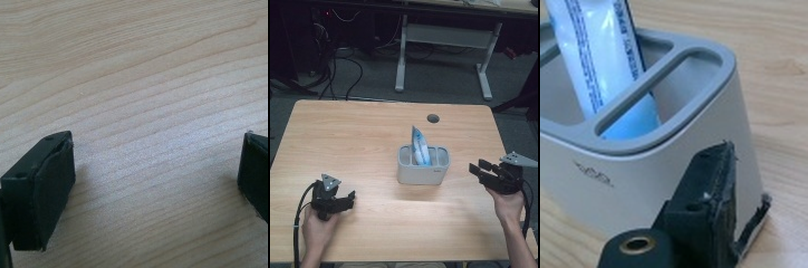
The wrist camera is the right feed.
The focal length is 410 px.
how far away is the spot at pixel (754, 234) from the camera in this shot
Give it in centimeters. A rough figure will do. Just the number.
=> 24
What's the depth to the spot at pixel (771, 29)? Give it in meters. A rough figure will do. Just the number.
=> 0.41
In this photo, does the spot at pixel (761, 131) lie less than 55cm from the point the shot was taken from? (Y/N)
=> Y
